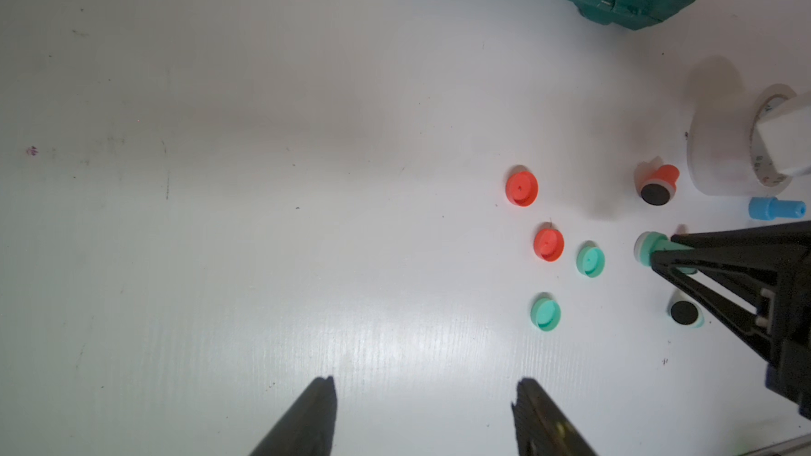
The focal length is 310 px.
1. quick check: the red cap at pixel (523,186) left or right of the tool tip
right
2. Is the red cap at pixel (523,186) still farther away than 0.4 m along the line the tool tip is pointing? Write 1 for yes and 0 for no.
0
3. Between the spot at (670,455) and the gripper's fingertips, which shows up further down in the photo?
the spot at (670,455)
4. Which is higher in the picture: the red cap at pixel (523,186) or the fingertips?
the red cap at pixel (523,186)
